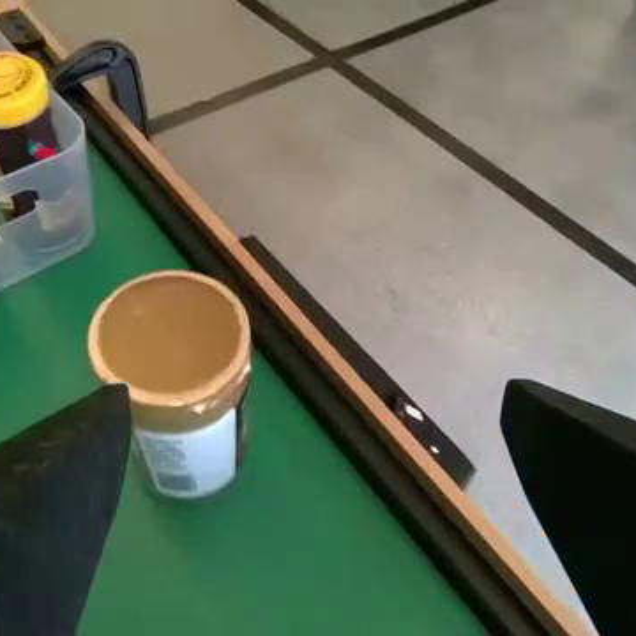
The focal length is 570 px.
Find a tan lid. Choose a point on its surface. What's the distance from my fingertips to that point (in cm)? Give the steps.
Where the fingertips would meet: at (311, 411), depth ≈ 10.9 cm
Tan lid: at (170, 398), depth ≈ 19.3 cm
Forward = object depth - fingertip depth = 19.3 - 10.9 = 8.4 cm
Right of the fingertips ≈ -3.9 cm
Down from the fingertips ≈ 1.0 cm
Straight-line distance = √(forward² + right² + down²) = √(8.4² + (-3.9)² + 1.0²) = 9.3 cm
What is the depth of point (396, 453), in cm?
28.1
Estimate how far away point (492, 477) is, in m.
1.16
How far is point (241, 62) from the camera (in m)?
1.98
